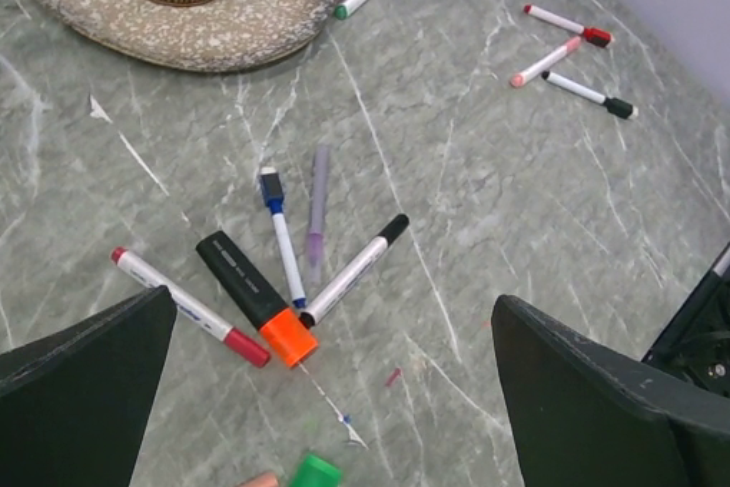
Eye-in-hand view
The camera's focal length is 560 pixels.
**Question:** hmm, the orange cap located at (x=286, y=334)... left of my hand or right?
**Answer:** Left.

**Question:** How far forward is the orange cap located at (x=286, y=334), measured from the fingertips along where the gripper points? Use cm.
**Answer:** Around 10.6 cm.

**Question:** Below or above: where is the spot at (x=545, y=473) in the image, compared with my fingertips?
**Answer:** Below.

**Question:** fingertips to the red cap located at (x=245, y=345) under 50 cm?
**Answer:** Yes.

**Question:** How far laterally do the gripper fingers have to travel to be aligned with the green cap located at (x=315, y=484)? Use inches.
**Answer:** 0.7 in left.

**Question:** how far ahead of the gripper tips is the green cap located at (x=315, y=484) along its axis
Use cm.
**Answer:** Around 1.9 cm.

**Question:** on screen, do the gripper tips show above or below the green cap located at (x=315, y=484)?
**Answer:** Above.

